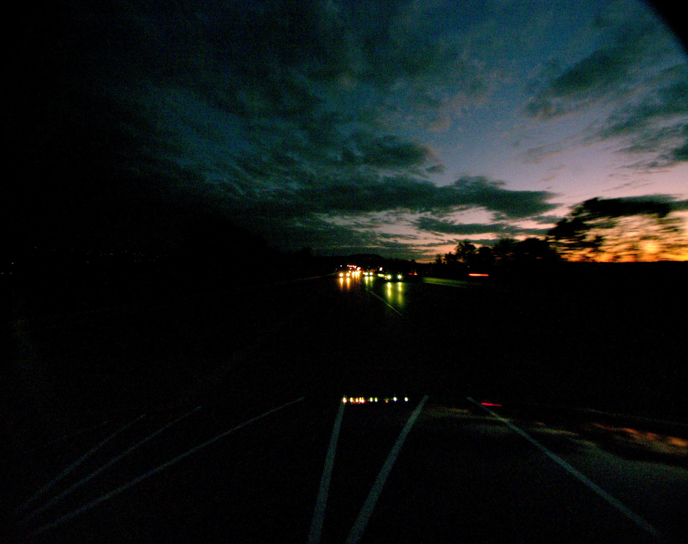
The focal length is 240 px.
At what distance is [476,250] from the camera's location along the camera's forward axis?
63.2 m

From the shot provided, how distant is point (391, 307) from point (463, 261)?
2607 inches

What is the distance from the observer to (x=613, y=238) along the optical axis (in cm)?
2854

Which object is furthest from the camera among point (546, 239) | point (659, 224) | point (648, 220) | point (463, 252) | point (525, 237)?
point (463, 252)

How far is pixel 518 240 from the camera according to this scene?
46.5 metres

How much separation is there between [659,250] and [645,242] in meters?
4.30

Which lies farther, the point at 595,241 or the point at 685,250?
the point at 595,241

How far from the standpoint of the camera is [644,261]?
25.9 metres

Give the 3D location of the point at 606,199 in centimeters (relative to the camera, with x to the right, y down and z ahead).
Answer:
(3188, -921, 2945)

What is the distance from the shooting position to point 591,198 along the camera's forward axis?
1199 inches

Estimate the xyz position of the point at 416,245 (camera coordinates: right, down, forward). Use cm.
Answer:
(1185, -494, 4050)

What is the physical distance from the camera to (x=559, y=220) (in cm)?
3599

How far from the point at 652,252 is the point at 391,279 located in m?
30.1

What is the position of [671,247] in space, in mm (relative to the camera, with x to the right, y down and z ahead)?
(31710, -2668, 23507)

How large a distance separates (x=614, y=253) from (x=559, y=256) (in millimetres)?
7394

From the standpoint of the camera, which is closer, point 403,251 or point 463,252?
point 403,251

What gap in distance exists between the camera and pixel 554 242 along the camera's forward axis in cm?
3870

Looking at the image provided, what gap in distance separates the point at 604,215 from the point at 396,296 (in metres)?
31.8

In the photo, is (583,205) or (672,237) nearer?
(672,237)

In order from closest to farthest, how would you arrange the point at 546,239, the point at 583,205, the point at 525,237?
the point at 583,205 → the point at 546,239 → the point at 525,237

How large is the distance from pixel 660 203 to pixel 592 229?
18.0 ft

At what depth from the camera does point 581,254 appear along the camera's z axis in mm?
36981

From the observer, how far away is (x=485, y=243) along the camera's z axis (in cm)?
5681
